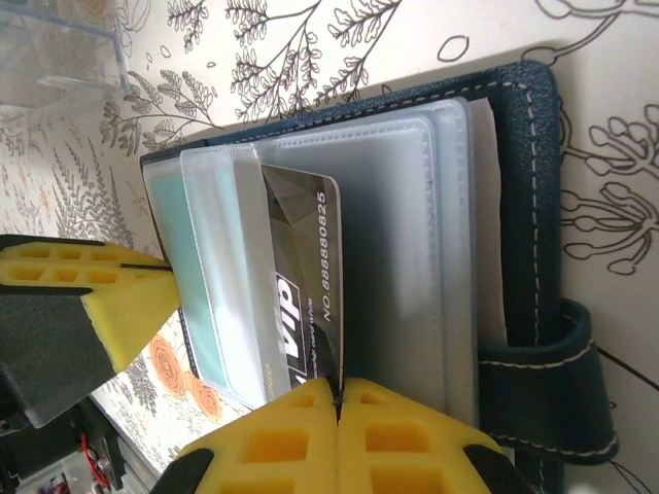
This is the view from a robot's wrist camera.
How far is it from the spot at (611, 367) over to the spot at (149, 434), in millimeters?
The distance is about 301 mm.
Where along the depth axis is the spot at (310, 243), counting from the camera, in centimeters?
8.8 cm from the camera.
